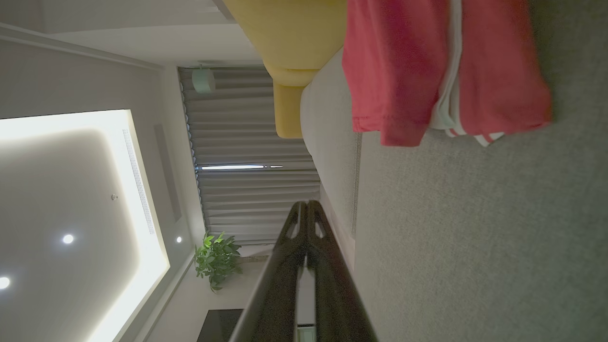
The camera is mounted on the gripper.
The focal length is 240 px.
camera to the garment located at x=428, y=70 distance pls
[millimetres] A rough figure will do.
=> about 129mm
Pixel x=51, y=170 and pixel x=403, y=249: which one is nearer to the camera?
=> pixel x=403, y=249
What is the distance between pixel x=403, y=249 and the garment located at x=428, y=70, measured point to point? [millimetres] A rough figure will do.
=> about 164mm
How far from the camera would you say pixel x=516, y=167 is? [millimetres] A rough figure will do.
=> about 117mm
